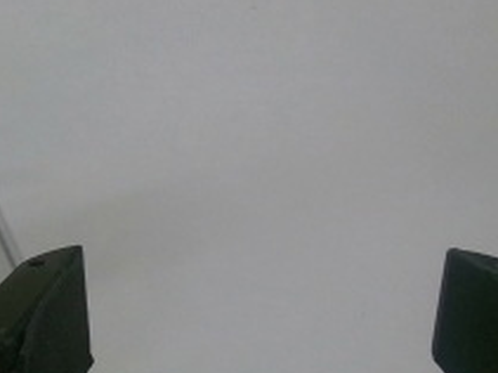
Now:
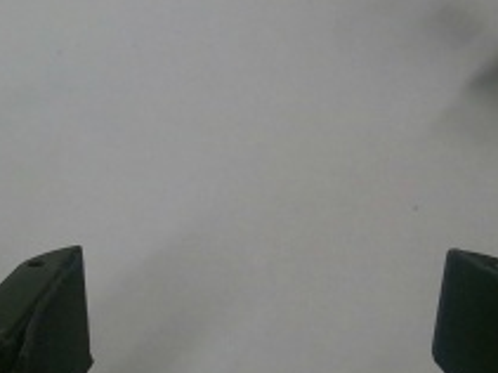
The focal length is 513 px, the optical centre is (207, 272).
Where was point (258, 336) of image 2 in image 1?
out of view
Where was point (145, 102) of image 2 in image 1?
[413, 371]
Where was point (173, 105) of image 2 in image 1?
out of view
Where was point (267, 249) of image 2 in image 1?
out of view
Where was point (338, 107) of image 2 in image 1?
out of view
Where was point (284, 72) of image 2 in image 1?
out of view
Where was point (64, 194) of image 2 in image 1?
out of view
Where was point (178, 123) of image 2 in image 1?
out of view
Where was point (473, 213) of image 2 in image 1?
out of view
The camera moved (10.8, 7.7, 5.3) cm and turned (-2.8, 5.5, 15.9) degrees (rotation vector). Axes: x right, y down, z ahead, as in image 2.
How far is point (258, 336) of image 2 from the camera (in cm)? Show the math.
In image 1: out of view, so can't triangulate
Depth by eye ~ 17.2 cm
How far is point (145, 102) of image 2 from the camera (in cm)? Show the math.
In image 1: (413, 371)
Lens distortion: small
Without the rotation = (413, 371) rotated by (2.8, -5.5, -15.9) degrees = (372, 292)
Shift in x = 372 - 145 = 227 px
Pixels from centre = 372 - 207 = 165 px
Depth = (focal length * move right - pixels from centre * move ahead) / shift = (513 * 10.8 - 165 * 5.3) / 227 = (5540.4 - 874.5) / 227 = 4665.9 / 227 = 20.6 cm
